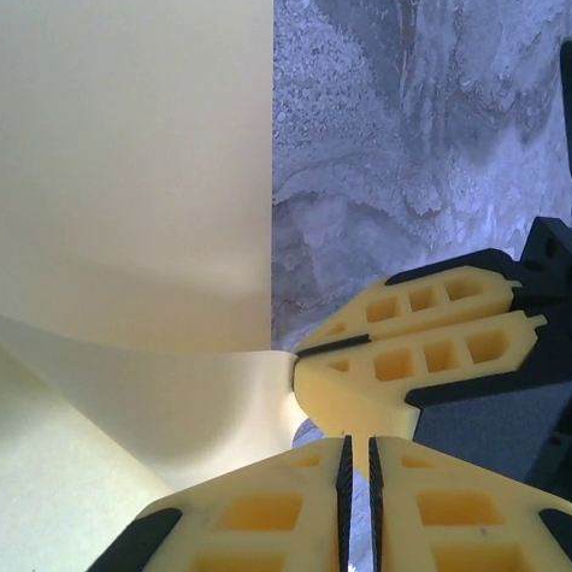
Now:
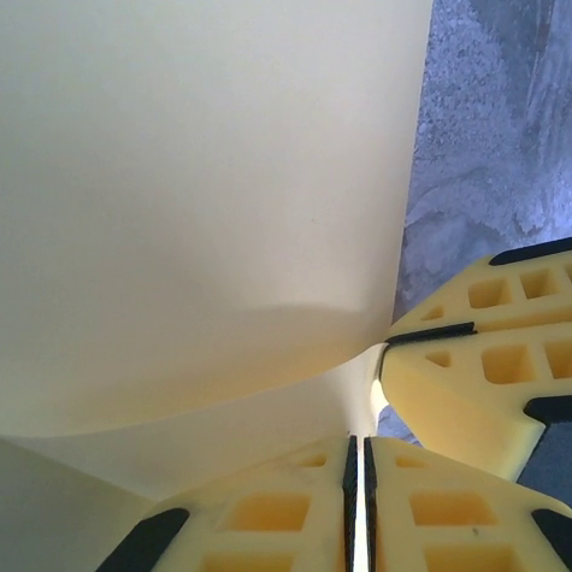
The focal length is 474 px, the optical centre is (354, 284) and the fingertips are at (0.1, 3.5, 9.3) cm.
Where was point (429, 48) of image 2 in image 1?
[277, 47]
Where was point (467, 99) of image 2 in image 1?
[329, 91]
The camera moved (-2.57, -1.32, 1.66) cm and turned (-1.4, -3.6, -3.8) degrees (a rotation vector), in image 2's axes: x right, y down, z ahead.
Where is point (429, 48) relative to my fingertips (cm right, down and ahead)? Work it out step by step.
Match in image 1: (277, 47)
Lens distortion: small
Without the rotation = (277, 47) rotated by (1.4, 3.6, 3.8) degrees = (323, 30)
Disparity in x = 323 − 429 = -106 px
Pixels from centre = 323 − 354 = -31 px
Depth = (focal length × move right − pixels from centre × move ahead) / disparity = (474 × (-2.57) − (-31) × 1.66) / (-106) = (-1218.18 − (-51.46)) / (-106) = -1166.72 / (-106) = 11.0 cm
Right of the camera = (x − centre x) × depth / focal length = (429 − 354) × 11.0 / 474 = 1.7 cm
Down from the camera = (y − centre y) × depth / focal length = (48 − 284) × 11.0 / 474 = -5.5 cm
Offset = (right, down, depth) − fingertips = (1.7, -5.5, 11.0) − (0.1, 3.5, 9.3) = (1.6, -9.0, 1.7) cm
Is that point where the fingertips would close? no
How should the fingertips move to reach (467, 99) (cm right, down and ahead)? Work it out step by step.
Match in image 1: (329, 91)
Lens distortion: small
Without the rotation = (329, 91) rotated by (1.4, 3.6, 3.8) degrees = (372, 77)
Disparity in x = 372 − 467 = -95 px
Pixels from centre = 372 − 354 = 18 px
Depth = (focal length × move right − pixels from centre × move ahead) / disparity = (474 × (-2.57) − 18 × 1.66) / (-95) = (-1218.18 − 29.88) / (-95) = -1248.06 / (-95) = 13.1 cm
Right of the camera = (x − centre x) × depth / focal length = (467 − 354) × 13.1 / 474 = 3.1 cm
Down from the camera = (y − centre y) × depth / focal length = (99 − 284) × 13.1 / 474 = -5.1 cm
Offset = (right, down, depth) − fingertips = (3.1, -5.1, 13.1) − (0.1, 3.5, 9.3) = (3.0, -8.6, 3.8) cm
Is that point where the fingertips would close? no
